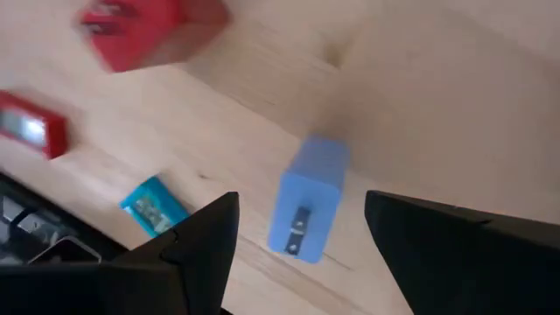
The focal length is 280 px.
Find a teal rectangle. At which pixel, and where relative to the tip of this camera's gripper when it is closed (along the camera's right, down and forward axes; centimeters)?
(154, 206), offset (-10.6, 1.9, 10.7)

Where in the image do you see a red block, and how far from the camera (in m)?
[143,31], 0.116 m

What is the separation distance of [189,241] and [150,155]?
0.168 meters

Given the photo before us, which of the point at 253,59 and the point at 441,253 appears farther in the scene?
the point at 253,59

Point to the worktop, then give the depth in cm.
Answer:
(420, 96), 14.7 cm

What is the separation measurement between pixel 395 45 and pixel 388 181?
76mm

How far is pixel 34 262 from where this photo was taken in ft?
0.775

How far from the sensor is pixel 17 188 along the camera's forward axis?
0.279m

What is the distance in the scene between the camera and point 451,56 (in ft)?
0.447

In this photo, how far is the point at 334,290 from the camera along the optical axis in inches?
8.49

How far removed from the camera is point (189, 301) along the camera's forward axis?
63mm

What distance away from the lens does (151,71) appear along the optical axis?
7.30 inches

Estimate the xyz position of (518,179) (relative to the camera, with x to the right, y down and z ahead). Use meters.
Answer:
(0.127, 0.012, 0.149)

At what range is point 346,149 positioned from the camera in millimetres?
167

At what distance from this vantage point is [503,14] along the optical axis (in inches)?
4.91

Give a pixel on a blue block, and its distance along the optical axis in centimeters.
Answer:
[305, 210], 12.7 centimeters

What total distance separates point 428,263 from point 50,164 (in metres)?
0.303

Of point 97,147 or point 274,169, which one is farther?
point 97,147

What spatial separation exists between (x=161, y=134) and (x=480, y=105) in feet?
0.643

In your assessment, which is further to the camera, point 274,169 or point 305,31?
point 274,169

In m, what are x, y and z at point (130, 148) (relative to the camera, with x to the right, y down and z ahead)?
(-0.114, -0.007, 0.217)
